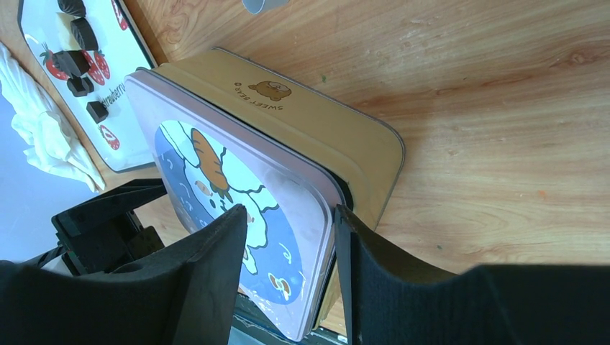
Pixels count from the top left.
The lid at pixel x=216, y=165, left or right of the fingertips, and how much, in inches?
left by 1.9
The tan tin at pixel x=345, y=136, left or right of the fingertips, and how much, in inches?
right by 1.2
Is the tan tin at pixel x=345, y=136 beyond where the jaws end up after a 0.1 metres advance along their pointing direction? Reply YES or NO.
NO
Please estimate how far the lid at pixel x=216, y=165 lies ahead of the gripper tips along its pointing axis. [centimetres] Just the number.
4.6
